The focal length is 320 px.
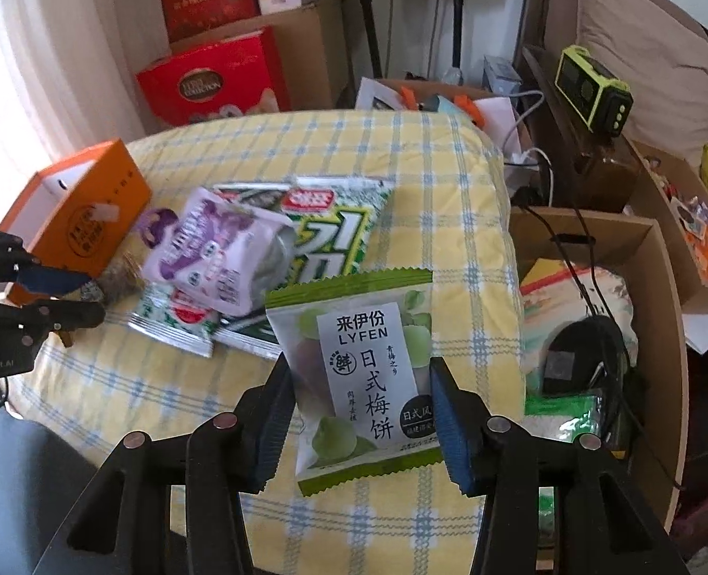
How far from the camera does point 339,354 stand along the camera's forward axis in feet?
0.36

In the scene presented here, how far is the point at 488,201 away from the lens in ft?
0.72

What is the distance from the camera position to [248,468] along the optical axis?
0.216ft

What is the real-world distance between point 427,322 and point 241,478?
8.3 cm

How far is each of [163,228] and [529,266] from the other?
42.4cm

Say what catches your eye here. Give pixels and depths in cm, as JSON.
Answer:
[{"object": "green plum-cake bag", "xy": [364, 375], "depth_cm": 10.8}]

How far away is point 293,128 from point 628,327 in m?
0.46

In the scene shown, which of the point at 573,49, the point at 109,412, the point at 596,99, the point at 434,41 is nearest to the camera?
the point at 109,412

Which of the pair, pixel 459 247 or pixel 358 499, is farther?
pixel 459 247

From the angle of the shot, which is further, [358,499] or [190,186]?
[190,186]

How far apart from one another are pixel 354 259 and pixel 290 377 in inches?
3.61

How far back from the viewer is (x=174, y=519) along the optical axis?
115 millimetres

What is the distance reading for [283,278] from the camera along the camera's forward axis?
0.18 m

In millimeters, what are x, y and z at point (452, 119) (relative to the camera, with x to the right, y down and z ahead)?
(101, -173, 287)

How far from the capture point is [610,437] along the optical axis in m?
0.24

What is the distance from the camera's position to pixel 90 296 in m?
0.16

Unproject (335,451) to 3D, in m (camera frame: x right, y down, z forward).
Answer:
(-0.007, 0.058, 0.102)

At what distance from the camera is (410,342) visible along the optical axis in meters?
0.11
